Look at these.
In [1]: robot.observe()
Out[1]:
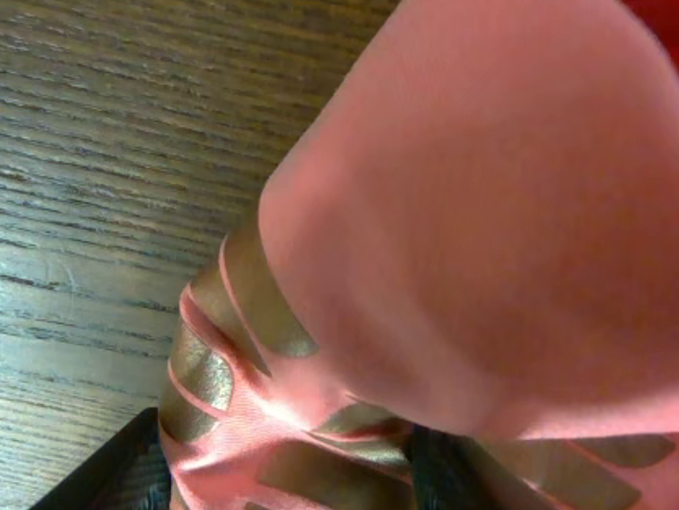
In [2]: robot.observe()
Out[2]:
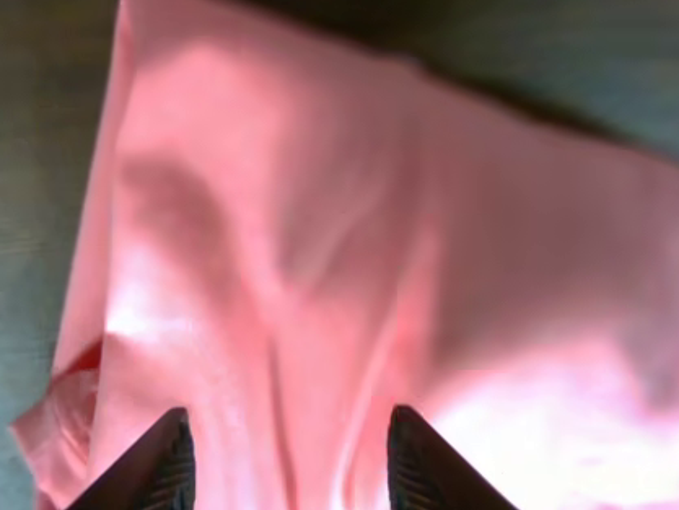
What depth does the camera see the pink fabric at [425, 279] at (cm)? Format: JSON {"estimate_cm": 16.2}
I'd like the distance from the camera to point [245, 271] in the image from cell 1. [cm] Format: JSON {"estimate_cm": 7.8}
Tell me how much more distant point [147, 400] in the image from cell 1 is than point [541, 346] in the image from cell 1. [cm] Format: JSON {"estimate_cm": 2.5}
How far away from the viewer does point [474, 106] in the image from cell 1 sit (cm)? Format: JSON {"estimate_cm": 7.2}
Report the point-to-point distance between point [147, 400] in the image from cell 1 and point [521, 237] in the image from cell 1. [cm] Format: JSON {"estimate_cm": 7.5}
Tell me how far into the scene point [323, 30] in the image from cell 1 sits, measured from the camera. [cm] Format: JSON {"estimate_cm": 7.3}
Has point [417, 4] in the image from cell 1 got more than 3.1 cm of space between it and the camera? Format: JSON {"estimate": true}
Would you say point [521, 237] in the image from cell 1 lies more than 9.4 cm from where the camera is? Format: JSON {"estimate": false}
